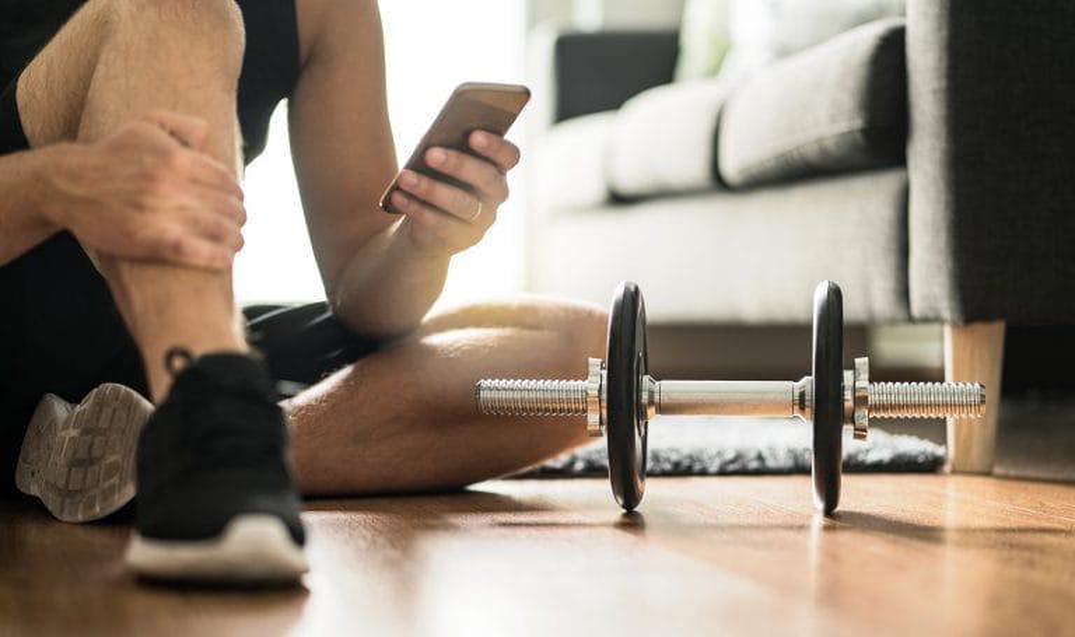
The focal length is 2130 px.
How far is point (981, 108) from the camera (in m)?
2.014
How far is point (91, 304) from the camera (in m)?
1.711
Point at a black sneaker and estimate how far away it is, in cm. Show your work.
Location: (217, 482)
Edges: (217, 356), (217, 583)
Size in pixels = 583 - 356 = 227 px
Actual size ≈ 13.9 cm
Depth = focal length · actual size / size in pixels = 2130 · 13.9 / 227 = 130.4 cm
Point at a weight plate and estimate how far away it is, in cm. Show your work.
Location: (827, 396)
Edges: (827, 282), (827, 514)
Size in pixels = 514 - 282 = 232 px
Actual size ≈ 17.1 cm
Depth = focal length · actual size / size in pixels = 2130 · 17.1 / 232 = 157.0 cm
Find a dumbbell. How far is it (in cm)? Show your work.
Location: (802, 399)
Edges: (475, 395), (983, 399)
Size in pixels = √((983 - 475)² + (399 - 395)²) = 508 px
Actual size ≈ 38.6 cm
Depth = focal length · actual size / size in pixels = 2130 · 38.6 / 508 = 161.8 cm
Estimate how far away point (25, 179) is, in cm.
147.4
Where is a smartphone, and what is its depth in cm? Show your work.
Location: (462, 123)
Edges: (381, 196), (518, 84)
Size in pixels = √((518 - 381)² + (196 - 84)²) = 177 px
Actual size ≈ 13.7 cm
Depth = focal length · actual size / size in pixels = 2130 · 13.7 / 177 = 164.9 cm
